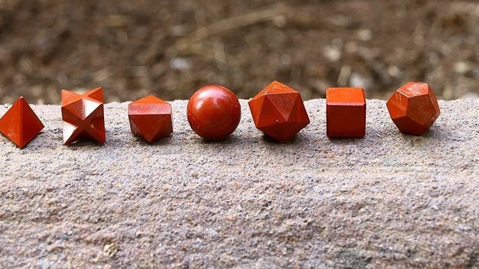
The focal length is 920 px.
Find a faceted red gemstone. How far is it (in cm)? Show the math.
Location: (279, 111)
Endpoints: (258, 92), (298, 131)
Apparent span = √((298 - 258)² + (131 - 92)²) = 56 px
Actual span ≈ 2.1 cm
Depth = focal length × actual span / apparent span = 920 × 2.1 / 56 = 34.5 cm
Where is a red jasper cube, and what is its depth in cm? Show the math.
Location: (345, 112)
Endpoints: (345, 87), (346, 137)
Apparent span = √((346 - 345)² + (137 - 87)²) = 50 px
Actual span ≈ 1.9 cm
Depth = focal length × actual span / apparent span = 920 × 1.9 / 50 = 35.0 cm
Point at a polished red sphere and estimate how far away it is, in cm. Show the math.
Location: (213, 112)
Endpoints: (206, 86), (221, 139)
Apparent span = √((221 - 206)² + (139 - 86)²) = 55 px
Actual span ≈ 2.1 cm
Depth = focal length × actual span / apparent span = 920 × 2.1 / 55 = 35.1 cm
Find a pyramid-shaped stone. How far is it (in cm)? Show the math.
Location: (19, 123)
Endpoints: (19, 147), (20, 97)
Apparent span = √((20 - 19)² + (147 - 97)²) = 50 px
Actual span ≈ 2.0 cm
Depth = focal length × actual span / apparent span = 920 × 2.0 / 50 = 36.8 cm
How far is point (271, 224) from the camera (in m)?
0.326
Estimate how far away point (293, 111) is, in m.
0.352
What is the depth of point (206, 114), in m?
0.352
